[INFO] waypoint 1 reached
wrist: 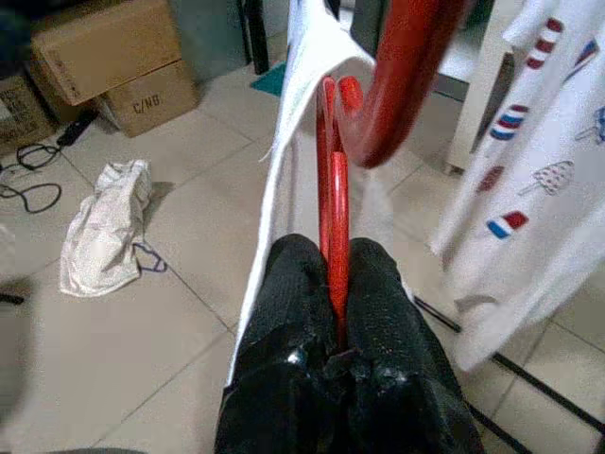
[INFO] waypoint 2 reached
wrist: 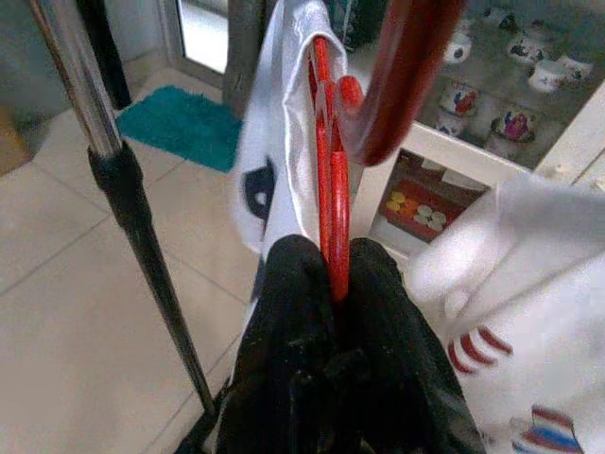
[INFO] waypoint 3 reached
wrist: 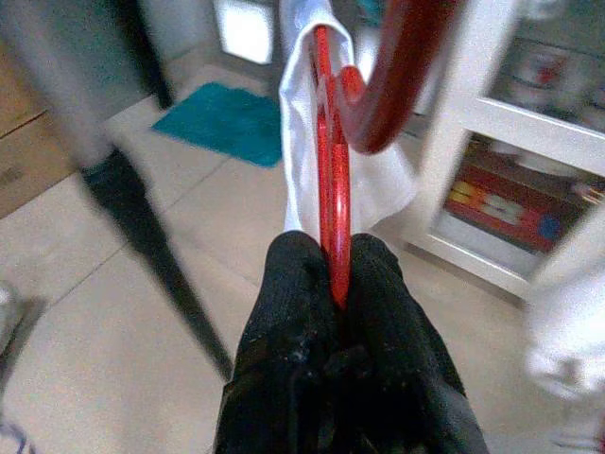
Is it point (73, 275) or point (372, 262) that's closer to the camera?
point (372, 262)
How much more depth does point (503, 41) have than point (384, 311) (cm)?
46.4
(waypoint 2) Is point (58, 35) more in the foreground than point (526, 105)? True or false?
true
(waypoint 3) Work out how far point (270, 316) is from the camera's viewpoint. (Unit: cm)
6.6
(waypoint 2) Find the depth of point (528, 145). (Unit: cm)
64.5
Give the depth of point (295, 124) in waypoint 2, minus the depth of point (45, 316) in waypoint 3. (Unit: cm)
-75.7
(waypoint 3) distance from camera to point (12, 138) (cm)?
100.3
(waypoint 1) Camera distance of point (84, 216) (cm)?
109.6
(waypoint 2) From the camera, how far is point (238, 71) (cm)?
109.6
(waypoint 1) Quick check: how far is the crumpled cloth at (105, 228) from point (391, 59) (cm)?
114.1
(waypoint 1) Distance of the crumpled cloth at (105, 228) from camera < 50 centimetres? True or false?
false
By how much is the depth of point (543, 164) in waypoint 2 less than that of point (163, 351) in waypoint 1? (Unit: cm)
26.1
